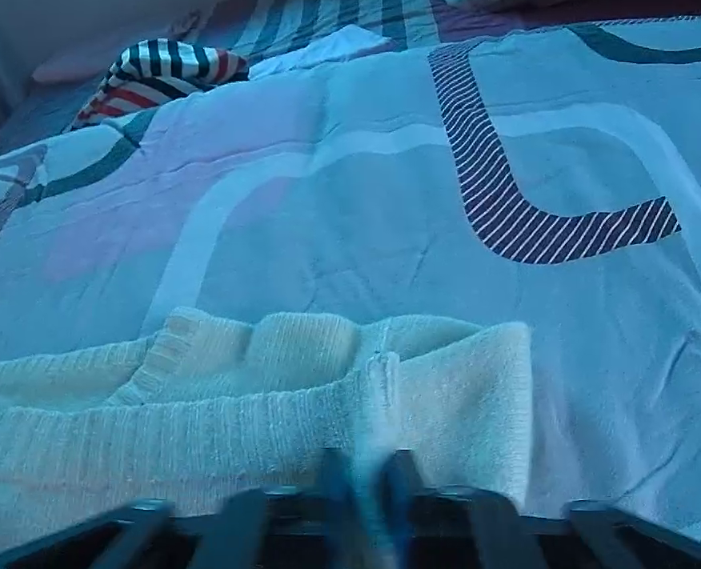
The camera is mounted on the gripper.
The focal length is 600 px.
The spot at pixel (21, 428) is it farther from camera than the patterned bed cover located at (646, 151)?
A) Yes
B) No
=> B) No
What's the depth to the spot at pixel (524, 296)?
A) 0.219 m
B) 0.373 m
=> A) 0.219 m
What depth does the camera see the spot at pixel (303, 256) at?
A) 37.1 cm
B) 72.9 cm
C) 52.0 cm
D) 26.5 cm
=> D) 26.5 cm
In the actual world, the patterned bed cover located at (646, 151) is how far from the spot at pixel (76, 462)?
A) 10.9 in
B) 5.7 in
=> A) 10.9 in
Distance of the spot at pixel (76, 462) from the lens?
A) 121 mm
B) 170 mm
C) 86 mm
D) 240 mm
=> B) 170 mm
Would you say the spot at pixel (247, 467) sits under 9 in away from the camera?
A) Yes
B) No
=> A) Yes
